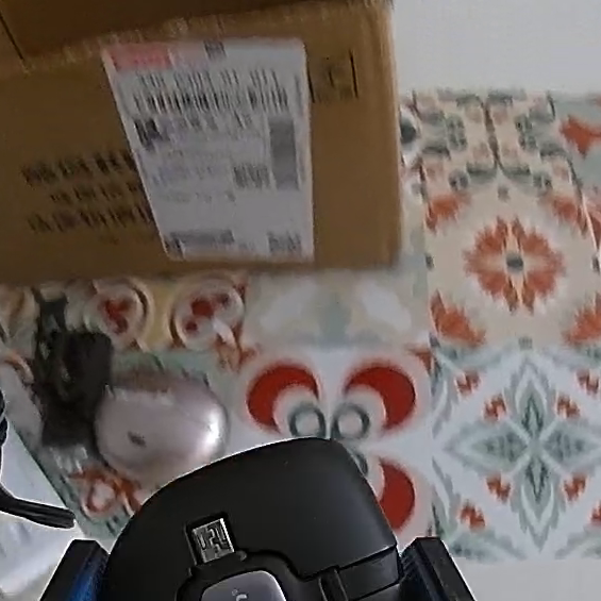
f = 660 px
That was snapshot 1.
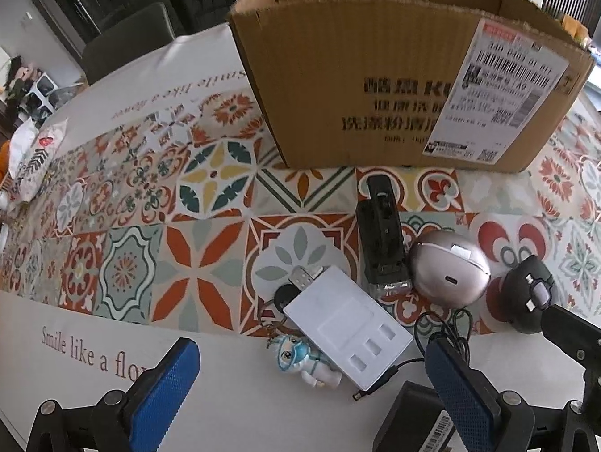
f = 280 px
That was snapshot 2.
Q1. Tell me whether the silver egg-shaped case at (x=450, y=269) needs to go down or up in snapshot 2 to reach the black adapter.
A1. Down

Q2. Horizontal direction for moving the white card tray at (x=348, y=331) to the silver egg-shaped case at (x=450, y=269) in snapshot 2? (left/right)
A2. Right

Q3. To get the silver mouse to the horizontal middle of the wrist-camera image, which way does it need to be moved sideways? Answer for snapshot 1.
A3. Right

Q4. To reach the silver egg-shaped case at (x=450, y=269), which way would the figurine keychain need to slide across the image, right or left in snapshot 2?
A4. Right

